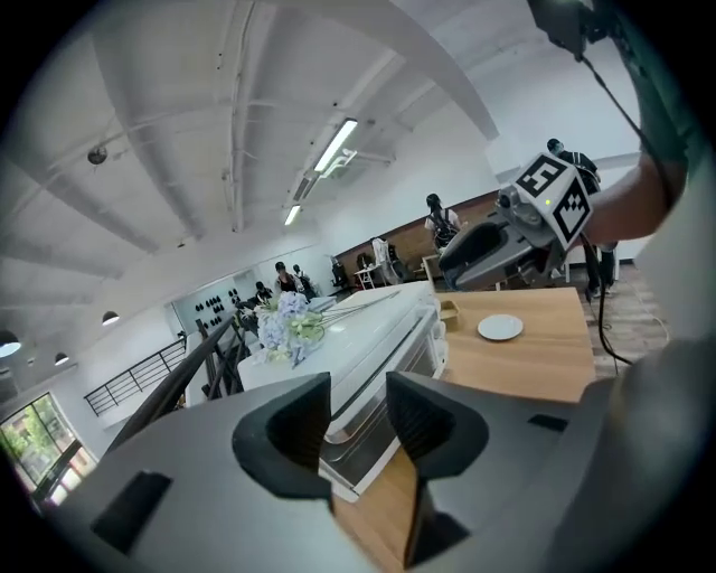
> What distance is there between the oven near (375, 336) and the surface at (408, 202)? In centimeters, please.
397
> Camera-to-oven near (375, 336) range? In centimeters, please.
26
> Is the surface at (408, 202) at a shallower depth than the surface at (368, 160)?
nope
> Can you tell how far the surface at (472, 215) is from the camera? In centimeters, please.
266
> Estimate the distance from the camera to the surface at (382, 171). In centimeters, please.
355
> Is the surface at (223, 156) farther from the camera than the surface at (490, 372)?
yep
